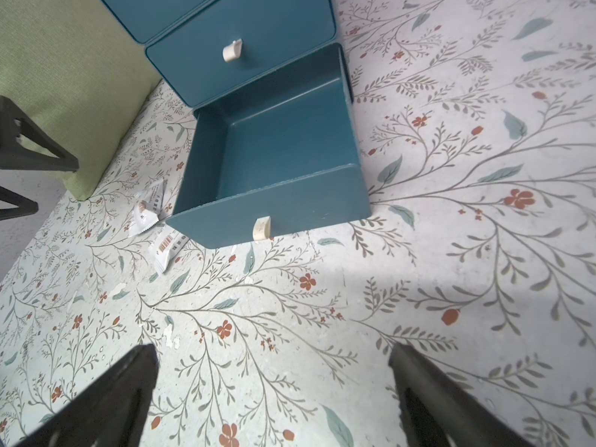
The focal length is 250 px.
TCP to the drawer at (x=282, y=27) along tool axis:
22.3 cm
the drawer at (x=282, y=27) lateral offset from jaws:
0.6 cm right
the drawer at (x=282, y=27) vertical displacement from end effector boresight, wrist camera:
13.1 cm up
